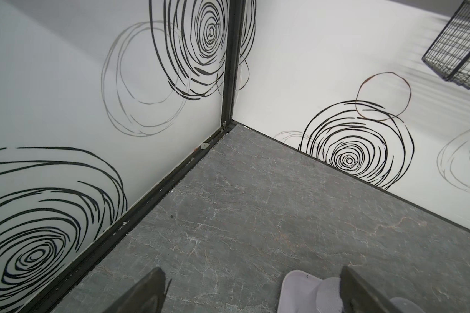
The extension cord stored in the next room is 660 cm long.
How far must I translate sideways so my jaws align with the point near (x=300, y=302), in m? right: 0.083
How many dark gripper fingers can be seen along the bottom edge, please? There are two gripper fingers.
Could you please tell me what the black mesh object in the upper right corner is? A wire basket.
how far do I still have to push forward to be even with the point near (x=300, y=302)
(in m) Number only. 0.128
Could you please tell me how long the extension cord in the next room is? 660 cm.
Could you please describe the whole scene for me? A grey, stone-patterned surface meets white walls decorated with black and grey scribbled circles, some with a hint of red. Dark gripper fingers reach in from the bottom edge, near a pale lilac object with rounded shapes. Something made of black wire shows at the upper right.
vertical offset of the point near (x=300, y=302) from the tool axis in the tool frame, in m? down: 0.248
